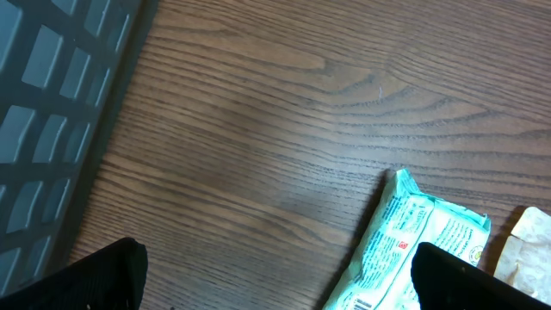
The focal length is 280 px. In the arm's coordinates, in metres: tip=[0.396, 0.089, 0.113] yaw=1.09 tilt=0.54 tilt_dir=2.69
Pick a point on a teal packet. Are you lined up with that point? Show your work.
Teal packet: at (416, 219)
Going straight down, the gripper lands at: (277, 212)
Error right in the picture ≈ 0.091 m
Error up in the picture ≈ 0.001 m
Picture right, in the arm's axes = (cos(yaw), sin(yaw)) = (cos(1.09), sin(1.09)) = (0.462, 0.887)
Picture up, in the arm's axes = (-sin(yaw), cos(yaw)) = (-0.887, 0.462)
Move = error right × picture right + error up × picture up = 0.091 × (0.462, 0.887) + 0.001 × (-0.887, 0.462) = (0.041, 0.081) m
Target = tip + move = (0.396, 0.089) + (0.041, 0.081) = (0.437, 0.170) m
Distance to move = √(0.041² + 0.081²) = 0.091 m
Lined up (within 0.02 m)? 0.091 ≥ 0.02, so no
